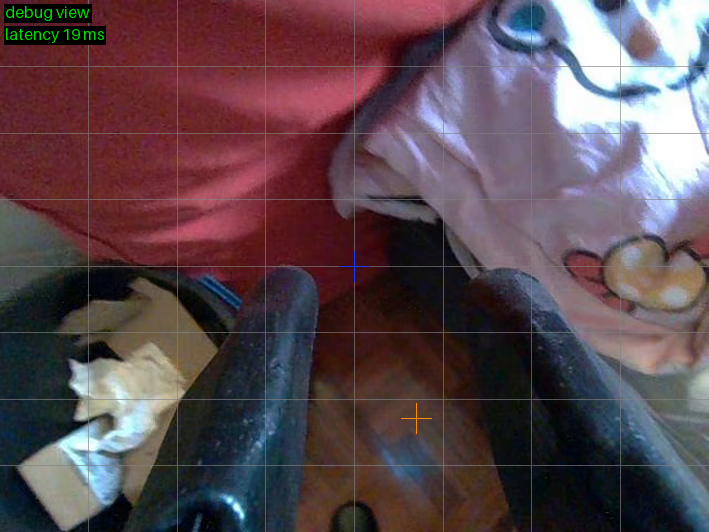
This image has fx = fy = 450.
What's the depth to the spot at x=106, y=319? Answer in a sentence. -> The z-distance from the camera to the spot at x=106, y=319 is 20.3 inches.
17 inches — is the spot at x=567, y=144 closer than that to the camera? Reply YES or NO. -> YES
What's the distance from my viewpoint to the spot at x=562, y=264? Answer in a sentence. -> The distance between the camera and the spot at x=562, y=264 comes out to 12.9 inches.
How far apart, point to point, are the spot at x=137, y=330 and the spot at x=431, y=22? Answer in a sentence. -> The spot at x=137, y=330 and the spot at x=431, y=22 are 18.2 inches apart.
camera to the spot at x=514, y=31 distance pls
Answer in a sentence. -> Along the camera's viewing axis, the spot at x=514, y=31 is 13.4 inches out.
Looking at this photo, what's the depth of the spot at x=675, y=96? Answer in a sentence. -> Seen from the camera, the spot at x=675, y=96 lies at a depth of 12.7 inches.
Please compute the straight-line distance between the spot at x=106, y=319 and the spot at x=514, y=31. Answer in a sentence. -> The Euclidean distance from the spot at x=106, y=319 to the spot at x=514, y=31 measures 20.0 inches.
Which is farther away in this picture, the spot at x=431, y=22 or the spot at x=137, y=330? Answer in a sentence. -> Measured from the camera, the farther of the spot at x=431, y=22 and the spot at x=137, y=330 is the spot at x=137, y=330.
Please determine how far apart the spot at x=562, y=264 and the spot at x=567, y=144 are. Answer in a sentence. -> Measured in 3D, the distance from the spot at x=562, y=264 to the spot at x=567, y=144 is 3.4 inches.
